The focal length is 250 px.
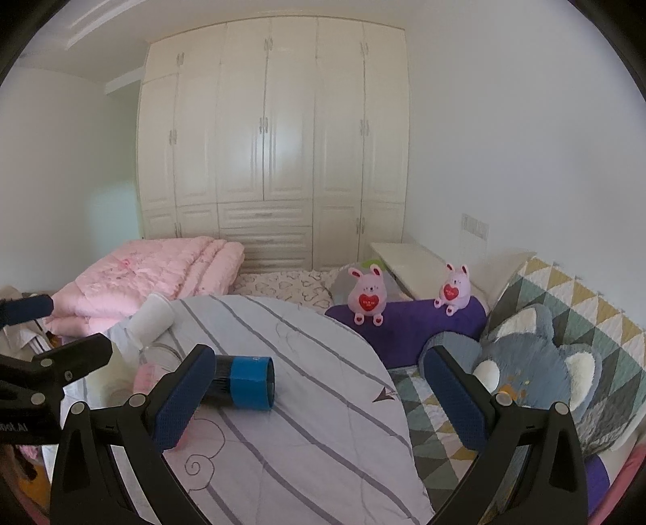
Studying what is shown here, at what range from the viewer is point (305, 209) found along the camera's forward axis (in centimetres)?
194.8

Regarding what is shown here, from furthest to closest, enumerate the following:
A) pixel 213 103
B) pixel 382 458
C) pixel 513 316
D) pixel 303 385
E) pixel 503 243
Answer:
pixel 213 103, pixel 503 243, pixel 513 316, pixel 303 385, pixel 382 458

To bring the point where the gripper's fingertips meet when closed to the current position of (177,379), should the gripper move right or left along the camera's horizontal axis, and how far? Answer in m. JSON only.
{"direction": "left", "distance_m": 0.054}

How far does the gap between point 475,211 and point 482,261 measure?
0.269m

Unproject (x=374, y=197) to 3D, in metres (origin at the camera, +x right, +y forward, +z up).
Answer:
(0.457, 1.950, 0.654)

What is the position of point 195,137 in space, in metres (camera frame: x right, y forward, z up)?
(-1.000, 1.607, 1.130)

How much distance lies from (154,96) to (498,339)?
2.724m

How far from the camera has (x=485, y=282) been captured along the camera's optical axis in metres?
1.046

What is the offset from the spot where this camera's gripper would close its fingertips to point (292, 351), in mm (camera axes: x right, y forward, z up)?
(-41, 240, -77)

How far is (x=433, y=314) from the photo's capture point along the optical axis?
71.4 cm

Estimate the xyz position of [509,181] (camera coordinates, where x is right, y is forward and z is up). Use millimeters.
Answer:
(855, 811, 430)

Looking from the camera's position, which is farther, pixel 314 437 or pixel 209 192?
pixel 209 192

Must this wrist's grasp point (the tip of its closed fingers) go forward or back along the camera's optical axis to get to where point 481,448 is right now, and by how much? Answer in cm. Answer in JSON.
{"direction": "back", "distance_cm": 7.7}

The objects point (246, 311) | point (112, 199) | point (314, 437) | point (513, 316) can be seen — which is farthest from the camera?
point (112, 199)

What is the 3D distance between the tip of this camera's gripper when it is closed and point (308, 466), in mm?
169

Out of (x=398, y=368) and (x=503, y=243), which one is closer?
(x=398, y=368)

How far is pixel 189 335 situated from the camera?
38.5cm

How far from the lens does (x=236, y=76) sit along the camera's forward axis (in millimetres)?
1424

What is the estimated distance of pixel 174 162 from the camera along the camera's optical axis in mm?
1667

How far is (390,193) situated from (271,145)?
1.041 metres

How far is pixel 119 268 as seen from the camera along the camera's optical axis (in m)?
1.016

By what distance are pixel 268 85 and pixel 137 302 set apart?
1774 mm

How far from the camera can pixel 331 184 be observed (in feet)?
6.187

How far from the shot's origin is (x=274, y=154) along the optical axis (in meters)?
1.752

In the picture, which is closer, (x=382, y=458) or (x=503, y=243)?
(x=382, y=458)

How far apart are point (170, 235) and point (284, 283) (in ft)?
4.035

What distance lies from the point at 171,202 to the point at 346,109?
1629 millimetres
